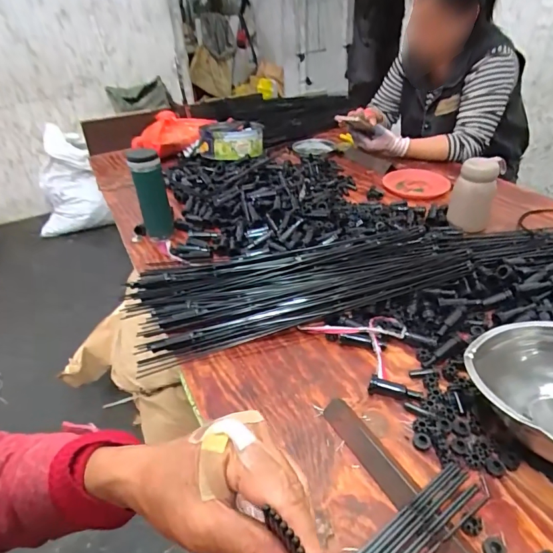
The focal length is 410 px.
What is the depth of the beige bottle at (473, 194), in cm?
86.6
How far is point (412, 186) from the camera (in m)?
1.040
